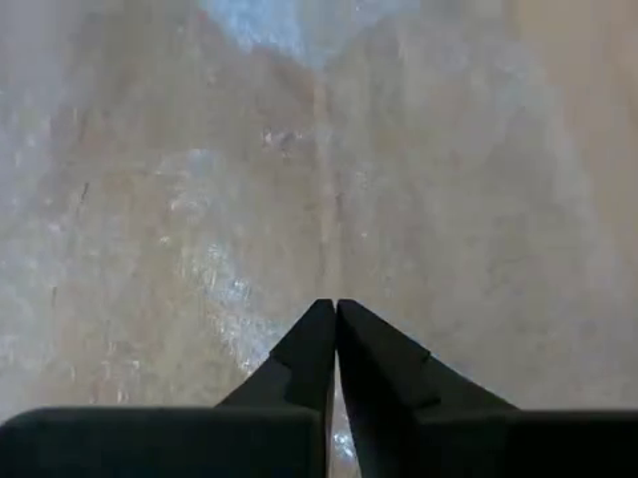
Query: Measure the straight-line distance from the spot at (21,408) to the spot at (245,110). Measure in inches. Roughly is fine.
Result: approximately 5 inches
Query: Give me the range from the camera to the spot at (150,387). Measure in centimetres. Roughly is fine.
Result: approximately 14 centimetres
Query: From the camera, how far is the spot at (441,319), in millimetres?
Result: approximately 153 millimetres
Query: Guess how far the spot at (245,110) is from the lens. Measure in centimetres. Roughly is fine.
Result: approximately 18 centimetres
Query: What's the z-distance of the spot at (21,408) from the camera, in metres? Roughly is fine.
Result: approximately 0.13 metres
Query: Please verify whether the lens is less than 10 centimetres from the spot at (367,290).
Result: no
